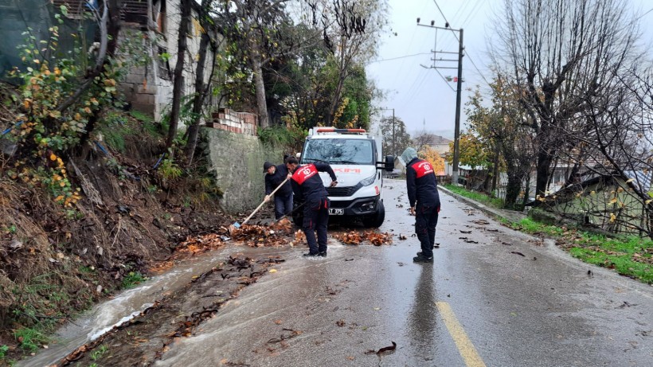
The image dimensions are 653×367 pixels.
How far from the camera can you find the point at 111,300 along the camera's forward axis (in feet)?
17.5

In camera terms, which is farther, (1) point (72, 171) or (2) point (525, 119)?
(2) point (525, 119)

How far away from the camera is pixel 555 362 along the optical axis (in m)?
3.34

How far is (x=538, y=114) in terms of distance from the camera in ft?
41.0

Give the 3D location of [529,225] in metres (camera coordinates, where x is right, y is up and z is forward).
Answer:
(5.36, -1.12, 11.28)

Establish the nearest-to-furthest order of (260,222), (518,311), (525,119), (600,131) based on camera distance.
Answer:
(518,311), (600,131), (260,222), (525,119)

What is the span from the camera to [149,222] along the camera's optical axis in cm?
785

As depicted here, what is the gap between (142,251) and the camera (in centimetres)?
696

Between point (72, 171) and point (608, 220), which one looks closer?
point (72, 171)

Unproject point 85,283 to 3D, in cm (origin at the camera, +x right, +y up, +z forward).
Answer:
(-295, -123, 522)

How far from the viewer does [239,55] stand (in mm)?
10930

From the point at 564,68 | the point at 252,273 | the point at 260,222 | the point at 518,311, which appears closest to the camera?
the point at 518,311

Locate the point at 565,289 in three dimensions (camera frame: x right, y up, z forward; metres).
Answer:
(3.02, -1.34, 5.41)

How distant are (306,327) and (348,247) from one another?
13.3ft

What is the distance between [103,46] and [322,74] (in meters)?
19.9

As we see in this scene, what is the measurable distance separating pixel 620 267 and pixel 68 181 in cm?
820

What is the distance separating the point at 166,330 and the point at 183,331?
0.23m

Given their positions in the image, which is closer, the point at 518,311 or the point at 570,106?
the point at 518,311

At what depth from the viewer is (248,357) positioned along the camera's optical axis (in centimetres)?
358

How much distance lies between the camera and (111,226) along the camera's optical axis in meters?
6.59

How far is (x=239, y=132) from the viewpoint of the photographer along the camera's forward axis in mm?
13156

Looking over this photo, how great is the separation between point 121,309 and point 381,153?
8.22 m

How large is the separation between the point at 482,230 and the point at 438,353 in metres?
7.85
